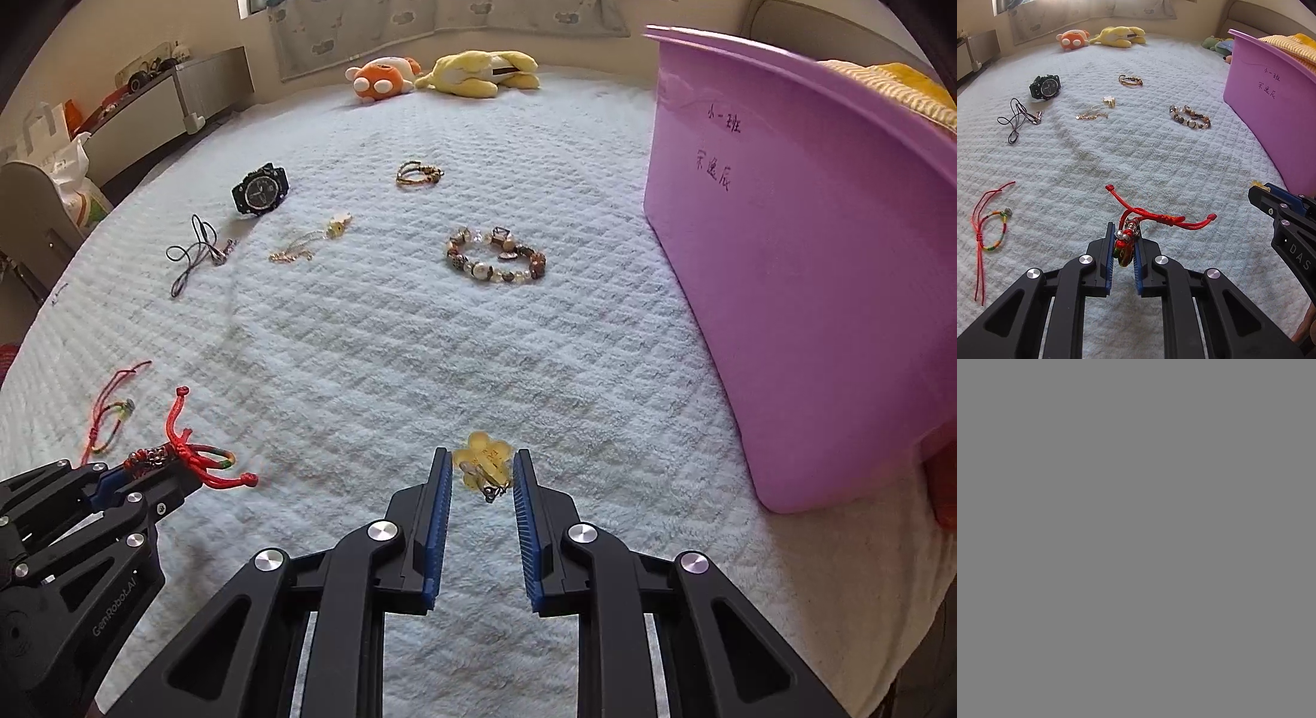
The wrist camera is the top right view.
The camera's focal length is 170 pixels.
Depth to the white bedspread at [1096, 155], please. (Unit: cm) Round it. around 20 cm
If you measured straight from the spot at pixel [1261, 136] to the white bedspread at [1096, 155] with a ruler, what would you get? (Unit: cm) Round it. around 30 cm
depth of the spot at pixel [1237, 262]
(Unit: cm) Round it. around 14 cm
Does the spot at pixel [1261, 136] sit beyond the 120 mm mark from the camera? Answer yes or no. yes
